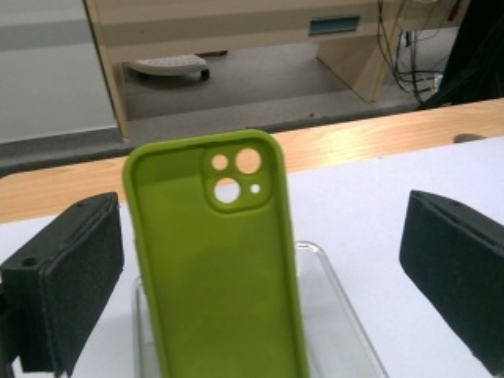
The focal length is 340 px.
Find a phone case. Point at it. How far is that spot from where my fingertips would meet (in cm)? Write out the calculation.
Where the fingertips would meet: pixel (255, 211), depth ≈ 11.4 cm
Phone case: pixel (219, 260), depth ≈ 17.3 cm
Forward = object depth − fingertip depth = 17.3 − 11.4 = 5.9 cm
Right of the fingertips ≈ -1.3 cm
Down from the fingertips ≈ 2.9 cm
Distance = √(forward² + right² + down²) = √(5.9² + (-1.3)² + 2.9²) = 6.7 cm
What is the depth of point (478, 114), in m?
0.454
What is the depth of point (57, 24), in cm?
109.2
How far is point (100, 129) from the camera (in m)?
1.391
